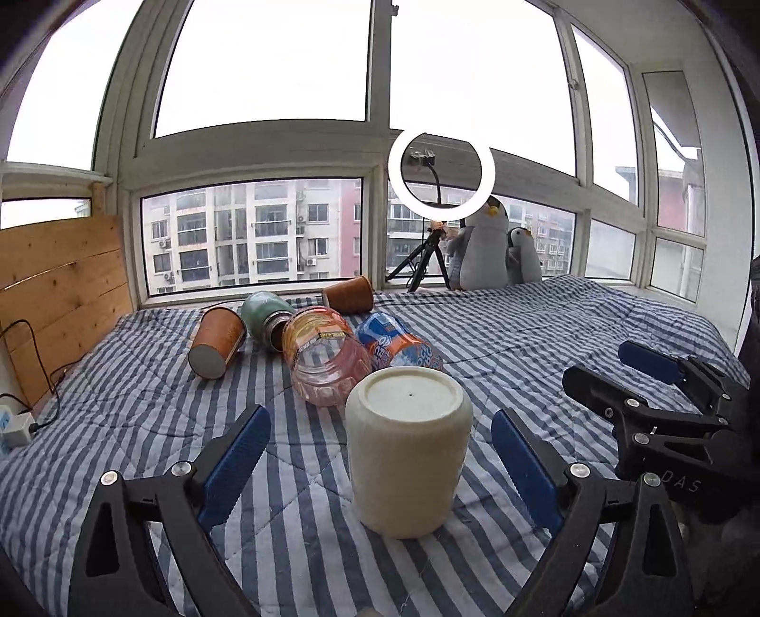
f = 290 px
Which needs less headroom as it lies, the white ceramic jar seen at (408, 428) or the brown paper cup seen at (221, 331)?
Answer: the brown paper cup
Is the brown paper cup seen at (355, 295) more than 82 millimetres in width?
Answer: no
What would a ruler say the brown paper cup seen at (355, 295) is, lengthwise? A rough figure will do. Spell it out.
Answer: ninety-four millimetres
